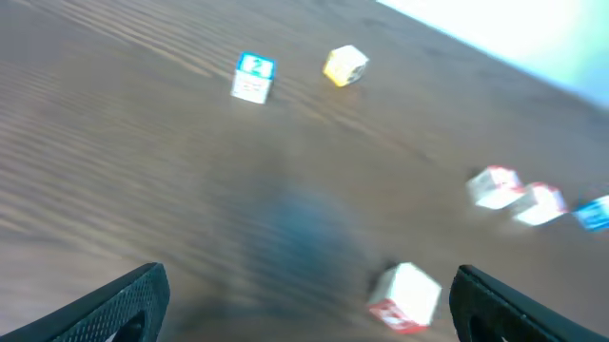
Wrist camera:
Q: If a person looks straight into the lens, is the cube @ [347, 61] on their left side relative to the block @ [254, 72]? Return JSON.
A: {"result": "yes"}
Q: False or true: from the camera, it is false that the block @ [254, 72] is left of the cube @ [347, 61]? Return JSON.
A: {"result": "false"}
